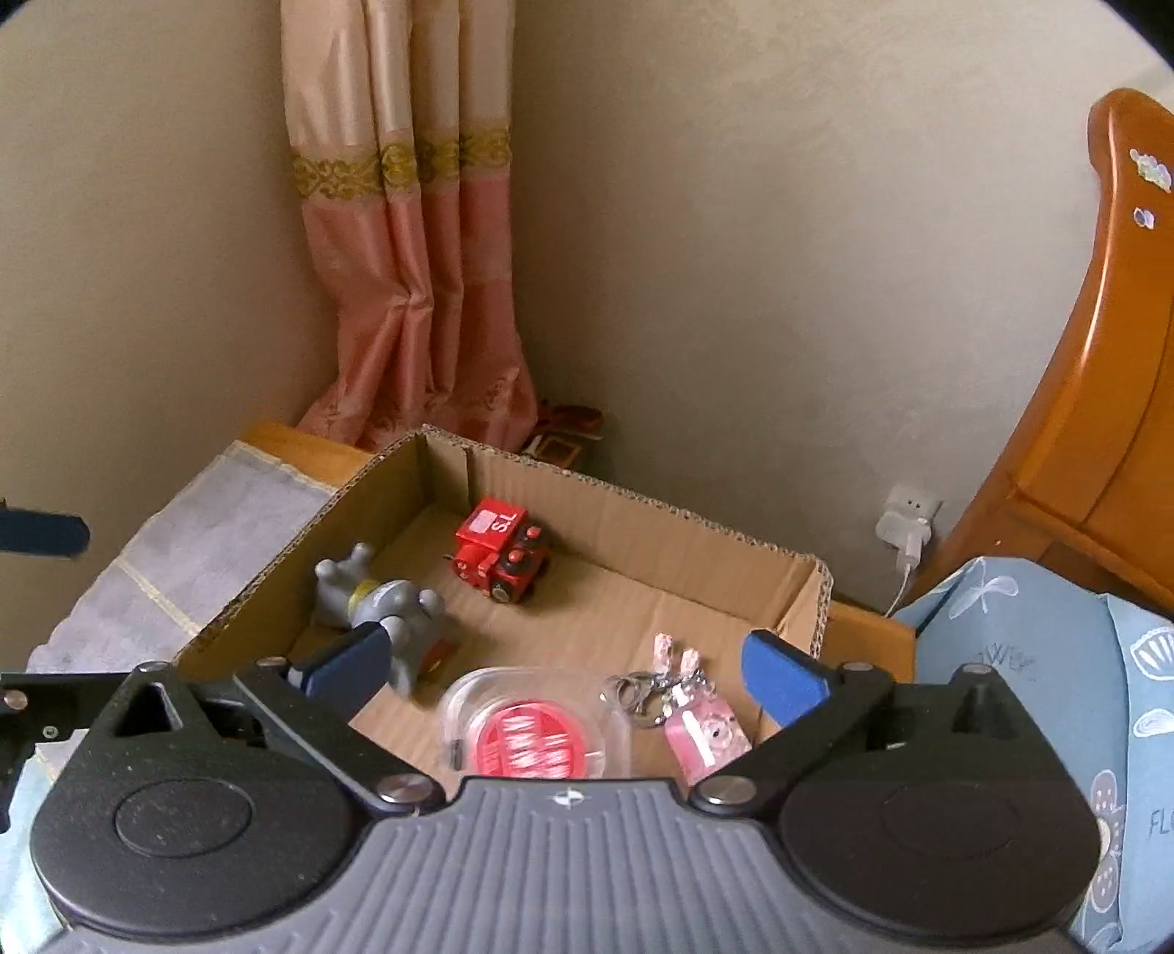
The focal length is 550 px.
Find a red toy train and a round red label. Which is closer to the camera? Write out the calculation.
Red toy train: pixel (503, 548), depth ≈ 30.2 cm
Round red label: pixel (527, 740), depth ≈ 20.7 cm
Depths: 20.7 < 30.2
Closer to the camera: round red label
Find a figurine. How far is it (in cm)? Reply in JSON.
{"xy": [413, 617], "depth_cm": 25.2}
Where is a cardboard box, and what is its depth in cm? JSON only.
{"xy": [637, 568], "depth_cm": 31.9}
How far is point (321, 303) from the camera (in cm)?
65.1
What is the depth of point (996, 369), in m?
0.559
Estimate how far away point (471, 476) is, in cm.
32.9
